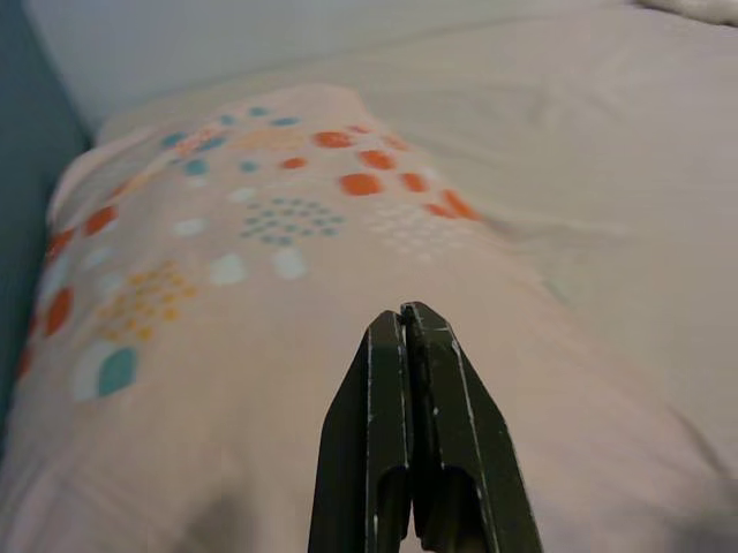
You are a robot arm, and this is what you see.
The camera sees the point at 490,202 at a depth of 534 millimeters.
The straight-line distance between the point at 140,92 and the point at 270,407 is 830 millimeters.
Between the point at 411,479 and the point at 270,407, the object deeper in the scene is the point at 270,407.
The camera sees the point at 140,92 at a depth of 846 millimeters.
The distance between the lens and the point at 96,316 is 265 millimeters.
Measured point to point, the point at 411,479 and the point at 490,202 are 493 millimeters apart.
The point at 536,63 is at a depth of 827 millimeters.
